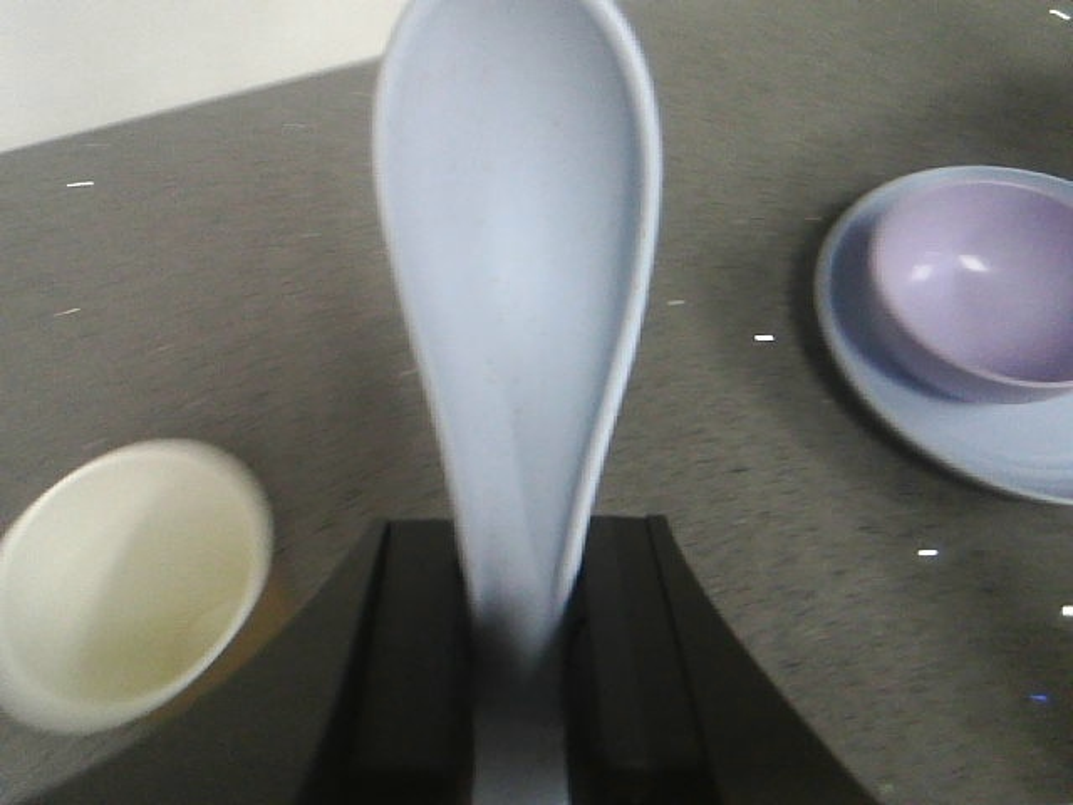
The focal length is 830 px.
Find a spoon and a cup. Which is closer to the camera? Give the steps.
Spoon: pixel (515, 129), depth ≈ 10.8 cm
Cup: pixel (136, 569), depth ≈ 31.6 cm
Comparison: 10.8 < 31.6
Answer: spoon
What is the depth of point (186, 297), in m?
0.493
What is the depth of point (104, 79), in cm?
55.0
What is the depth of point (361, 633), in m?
0.086
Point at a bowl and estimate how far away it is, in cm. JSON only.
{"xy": [969, 255], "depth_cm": 48.1}
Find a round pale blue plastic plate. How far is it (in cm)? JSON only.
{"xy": [1015, 448], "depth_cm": 42.9}
